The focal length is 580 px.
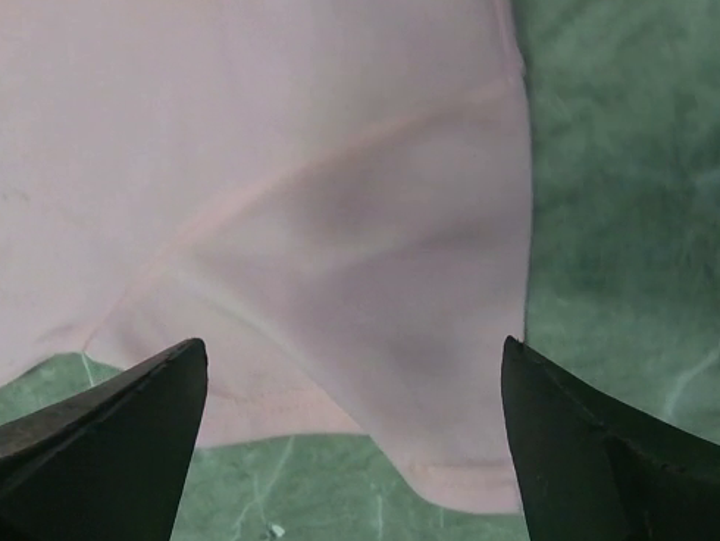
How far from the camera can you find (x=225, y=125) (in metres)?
0.177

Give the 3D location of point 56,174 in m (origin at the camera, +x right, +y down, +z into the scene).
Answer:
(-0.106, -0.034, 0.204)

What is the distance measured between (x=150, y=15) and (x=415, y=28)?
0.079 meters

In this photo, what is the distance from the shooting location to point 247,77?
169 millimetres

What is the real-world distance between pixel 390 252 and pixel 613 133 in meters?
0.070

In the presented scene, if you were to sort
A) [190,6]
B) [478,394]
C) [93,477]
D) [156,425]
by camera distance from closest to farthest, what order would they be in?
[93,477] < [156,425] < [190,6] < [478,394]

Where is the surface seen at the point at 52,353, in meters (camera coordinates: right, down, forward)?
(-0.129, 0.035, 0.243)

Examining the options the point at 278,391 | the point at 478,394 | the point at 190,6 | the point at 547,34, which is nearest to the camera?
the point at 547,34

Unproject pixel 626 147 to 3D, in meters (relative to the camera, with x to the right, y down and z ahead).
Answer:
(0.068, -0.031, 0.145)

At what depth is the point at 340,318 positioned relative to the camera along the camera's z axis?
192 millimetres

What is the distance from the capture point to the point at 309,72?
163 mm

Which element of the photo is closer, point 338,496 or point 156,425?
point 156,425

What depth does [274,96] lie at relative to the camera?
0.169m

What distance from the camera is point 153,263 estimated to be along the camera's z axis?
20.7cm

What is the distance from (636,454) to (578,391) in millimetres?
29

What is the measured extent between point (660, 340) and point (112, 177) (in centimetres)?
18.1

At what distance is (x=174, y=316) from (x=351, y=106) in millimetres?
105

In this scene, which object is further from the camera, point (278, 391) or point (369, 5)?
point (278, 391)

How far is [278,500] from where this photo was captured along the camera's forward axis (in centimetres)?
23.7

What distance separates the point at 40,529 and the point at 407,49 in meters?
0.132

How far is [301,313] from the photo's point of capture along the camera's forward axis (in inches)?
7.71

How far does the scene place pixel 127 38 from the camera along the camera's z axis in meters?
0.176

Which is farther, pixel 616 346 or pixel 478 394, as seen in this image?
pixel 478 394
